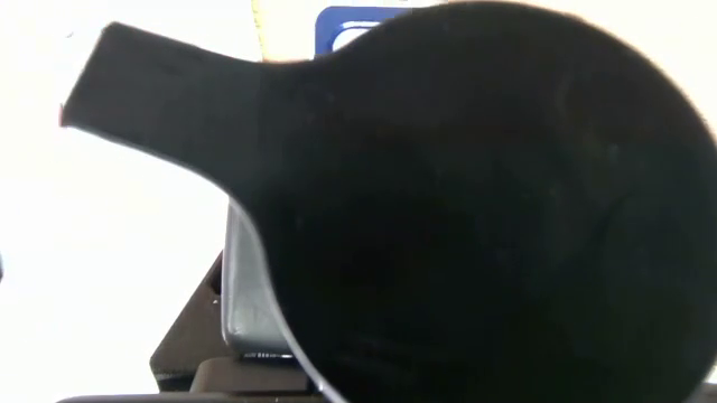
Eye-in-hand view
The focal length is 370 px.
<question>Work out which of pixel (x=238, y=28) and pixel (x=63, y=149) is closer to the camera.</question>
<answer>Pixel (x=238, y=28) is the nearer one.</answer>
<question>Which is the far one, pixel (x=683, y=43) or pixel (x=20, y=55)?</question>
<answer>The more distant is pixel (x=20, y=55).</answer>
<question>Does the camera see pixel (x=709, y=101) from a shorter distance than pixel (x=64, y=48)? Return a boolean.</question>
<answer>true</answer>
